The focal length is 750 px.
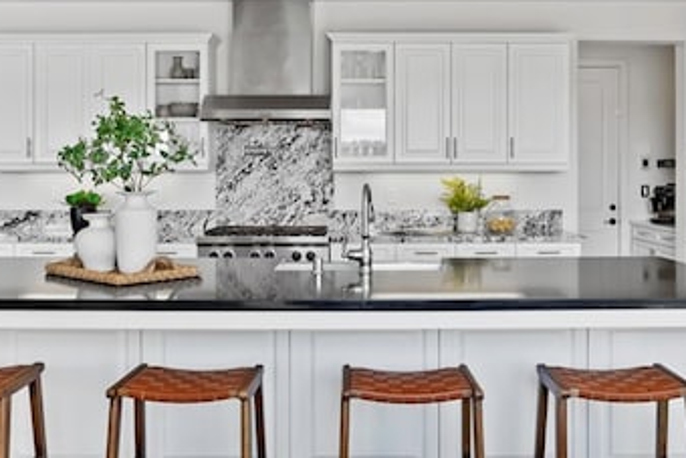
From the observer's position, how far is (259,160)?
18.6 feet

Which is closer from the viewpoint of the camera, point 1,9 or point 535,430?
point 535,430

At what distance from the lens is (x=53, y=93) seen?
5332mm

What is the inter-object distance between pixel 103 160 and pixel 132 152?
11cm

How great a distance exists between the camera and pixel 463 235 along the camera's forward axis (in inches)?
206

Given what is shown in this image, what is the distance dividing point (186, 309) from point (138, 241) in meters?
0.53

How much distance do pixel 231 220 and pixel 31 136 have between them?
154 centimetres

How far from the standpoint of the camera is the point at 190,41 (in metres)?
5.27

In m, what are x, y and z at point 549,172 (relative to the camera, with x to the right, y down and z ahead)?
(1.53, -0.42, 5.53)

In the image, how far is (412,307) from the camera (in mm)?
2456

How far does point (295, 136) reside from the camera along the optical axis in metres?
5.66

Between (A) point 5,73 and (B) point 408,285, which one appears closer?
(B) point 408,285

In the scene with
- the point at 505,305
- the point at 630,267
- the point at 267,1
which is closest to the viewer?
the point at 505,305

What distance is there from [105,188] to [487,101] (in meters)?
2.89

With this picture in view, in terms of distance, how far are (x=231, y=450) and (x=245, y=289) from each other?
2.47ft

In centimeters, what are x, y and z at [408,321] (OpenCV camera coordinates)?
(22, 30, 248)

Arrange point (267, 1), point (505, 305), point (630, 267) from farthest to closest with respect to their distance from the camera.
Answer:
point (267, 1)
point (630, 267)
point (505, 305)

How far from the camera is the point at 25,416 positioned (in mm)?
3127

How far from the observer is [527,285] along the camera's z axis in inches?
107

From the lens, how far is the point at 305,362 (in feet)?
9.69

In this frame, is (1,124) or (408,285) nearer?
(408,285)

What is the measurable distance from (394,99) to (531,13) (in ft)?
4.08

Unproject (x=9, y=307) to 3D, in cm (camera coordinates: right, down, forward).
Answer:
(-108, 25, 248)
